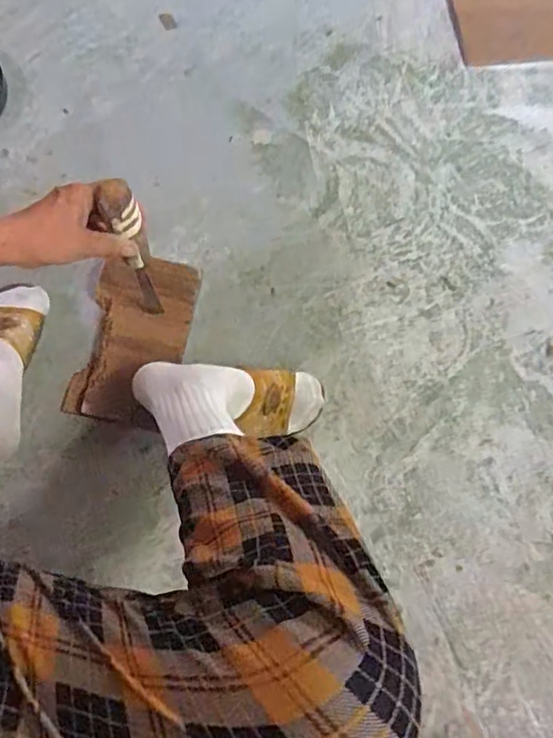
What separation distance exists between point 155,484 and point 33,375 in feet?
0.662

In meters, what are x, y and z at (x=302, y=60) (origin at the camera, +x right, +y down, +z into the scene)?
(0.033, -0.433, 0.844)

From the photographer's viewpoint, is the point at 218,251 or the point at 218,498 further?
the point at 218,251

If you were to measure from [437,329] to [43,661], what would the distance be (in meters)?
0.602

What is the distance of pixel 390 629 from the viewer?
321 mm

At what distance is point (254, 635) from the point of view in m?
0.312

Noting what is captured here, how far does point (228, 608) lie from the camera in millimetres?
334

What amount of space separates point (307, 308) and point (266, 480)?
377 millimetres

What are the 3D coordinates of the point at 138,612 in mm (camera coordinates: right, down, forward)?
(-92, 163, 362)

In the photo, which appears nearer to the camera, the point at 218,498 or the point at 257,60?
the point at 218,498

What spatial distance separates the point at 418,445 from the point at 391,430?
3.8cm

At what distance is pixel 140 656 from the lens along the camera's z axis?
0.323m

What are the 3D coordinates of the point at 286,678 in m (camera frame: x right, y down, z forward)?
(0.005, 0.161, 0.286)

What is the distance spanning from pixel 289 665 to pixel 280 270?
1.803ft

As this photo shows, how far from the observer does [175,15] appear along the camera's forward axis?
0.835 meters

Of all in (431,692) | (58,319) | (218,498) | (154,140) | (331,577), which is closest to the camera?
(331,577)

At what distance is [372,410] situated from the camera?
72.8 cm

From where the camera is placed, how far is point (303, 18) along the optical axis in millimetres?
863

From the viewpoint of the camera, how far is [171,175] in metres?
0.787

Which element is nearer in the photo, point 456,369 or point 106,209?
point 106,209

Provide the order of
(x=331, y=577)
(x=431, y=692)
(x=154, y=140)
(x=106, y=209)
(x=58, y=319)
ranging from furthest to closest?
(x=154, y=140) → (x=58, y=319) → (x=431, y=692) → (x=106, y=209) → (x=331, y=577)

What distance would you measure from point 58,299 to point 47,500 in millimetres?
251

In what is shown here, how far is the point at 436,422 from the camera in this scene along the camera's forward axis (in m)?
0.729
